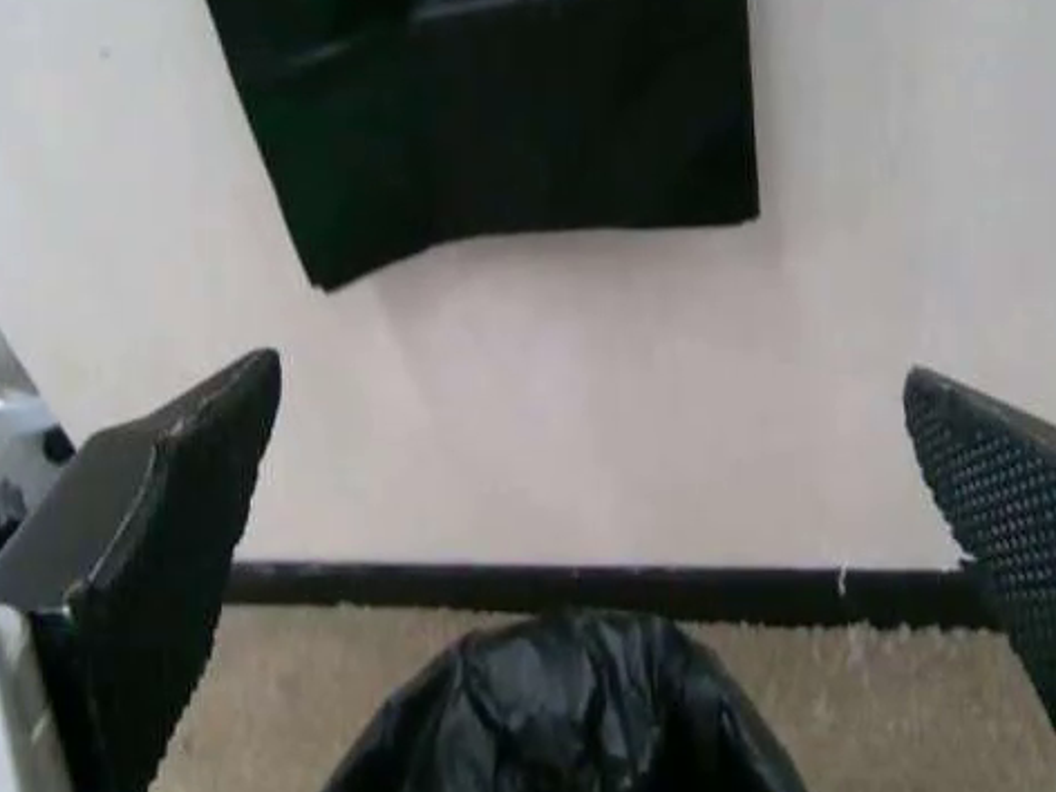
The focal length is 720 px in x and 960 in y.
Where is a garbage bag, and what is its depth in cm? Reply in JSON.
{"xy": [479, 23], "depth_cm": 41.5}
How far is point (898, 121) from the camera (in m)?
0.426
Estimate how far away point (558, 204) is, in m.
0.466
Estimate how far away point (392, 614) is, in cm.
80.0
